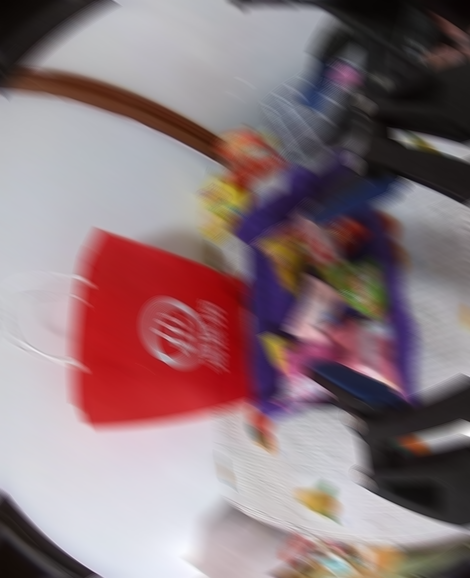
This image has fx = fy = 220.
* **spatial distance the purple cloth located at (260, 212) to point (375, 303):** 9.9 inches.
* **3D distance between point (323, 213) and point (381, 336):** 6.8 inches.
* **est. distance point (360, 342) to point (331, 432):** 5.7 inches.
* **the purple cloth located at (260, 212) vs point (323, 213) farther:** The purple cloth located at (260, 212).
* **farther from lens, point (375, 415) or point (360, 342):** Point (360, 342).
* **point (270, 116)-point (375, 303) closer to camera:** Point (375, 303).
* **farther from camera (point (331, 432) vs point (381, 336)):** Point (331, 432).
